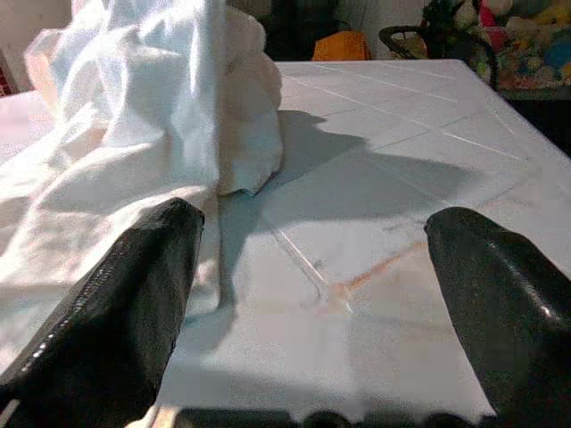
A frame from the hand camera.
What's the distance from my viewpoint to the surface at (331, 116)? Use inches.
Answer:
~15.7 in
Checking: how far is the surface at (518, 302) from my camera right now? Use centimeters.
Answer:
~6.7 cm
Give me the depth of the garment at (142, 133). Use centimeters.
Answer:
~19.7 cm
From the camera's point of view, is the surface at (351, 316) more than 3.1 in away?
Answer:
yes
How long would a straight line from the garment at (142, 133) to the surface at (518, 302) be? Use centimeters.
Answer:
~18.7 cm
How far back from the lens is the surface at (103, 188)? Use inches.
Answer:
~7.0 in
